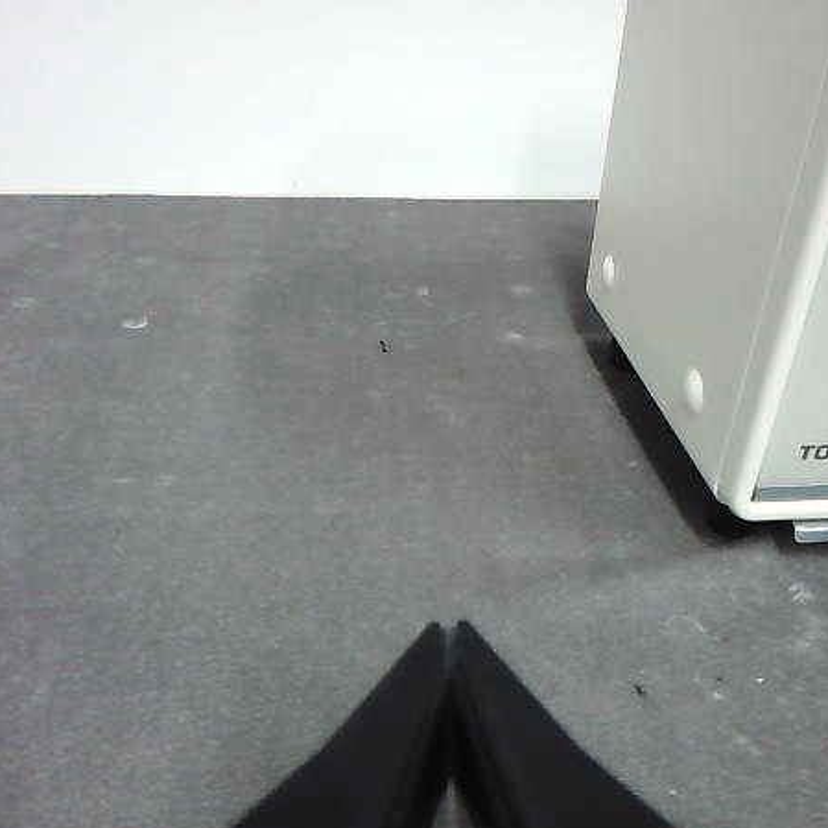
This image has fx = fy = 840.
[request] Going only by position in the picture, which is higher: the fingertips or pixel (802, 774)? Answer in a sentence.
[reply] In the picture, the fingertips appear higher than pixel (802, 774).
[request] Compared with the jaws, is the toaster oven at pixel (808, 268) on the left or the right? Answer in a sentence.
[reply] Aligning the TCP with the toaster oven at pixel (808, 268) requires a shift to the right.
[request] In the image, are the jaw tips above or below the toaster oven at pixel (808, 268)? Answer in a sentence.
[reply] The jaw tips appear below the toaster oven at pixel (808, 268) in the image.
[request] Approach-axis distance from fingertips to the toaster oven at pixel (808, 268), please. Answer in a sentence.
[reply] Moving straight along its axis, the tool tip reaches the level of the toaster oven at pixel (808, 268) after 0.150 m.
